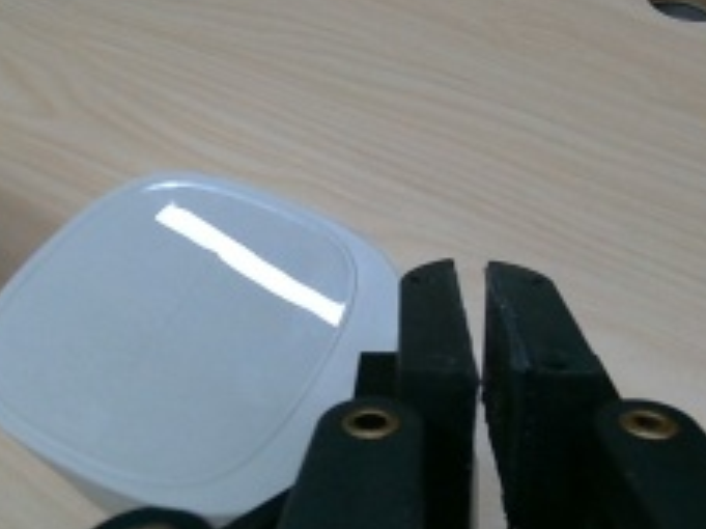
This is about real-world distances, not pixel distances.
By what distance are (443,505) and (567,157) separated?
0.276 metres

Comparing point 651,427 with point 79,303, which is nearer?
point 651,427

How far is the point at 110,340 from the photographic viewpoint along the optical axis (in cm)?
16.6

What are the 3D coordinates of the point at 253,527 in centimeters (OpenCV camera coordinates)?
(-1.0, 2.7, 6.9)

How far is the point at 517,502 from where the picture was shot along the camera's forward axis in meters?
0.079

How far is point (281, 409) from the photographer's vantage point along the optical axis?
0.497 feet

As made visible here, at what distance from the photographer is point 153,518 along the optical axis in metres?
0.063

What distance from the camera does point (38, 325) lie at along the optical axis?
0.169 m

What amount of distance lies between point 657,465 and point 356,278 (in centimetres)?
11.2

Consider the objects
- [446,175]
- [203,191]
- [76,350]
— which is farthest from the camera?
[446,175]

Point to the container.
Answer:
(166, 328)

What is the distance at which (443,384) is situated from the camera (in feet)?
0.253

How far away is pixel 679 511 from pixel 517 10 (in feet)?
1.290

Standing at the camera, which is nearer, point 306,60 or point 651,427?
point 651,427

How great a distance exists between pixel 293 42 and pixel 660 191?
219 mm

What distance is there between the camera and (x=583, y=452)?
0.239ft

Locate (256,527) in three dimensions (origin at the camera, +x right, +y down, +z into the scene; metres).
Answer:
(-0.010, 0.027, 0.069)

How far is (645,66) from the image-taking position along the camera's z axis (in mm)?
362
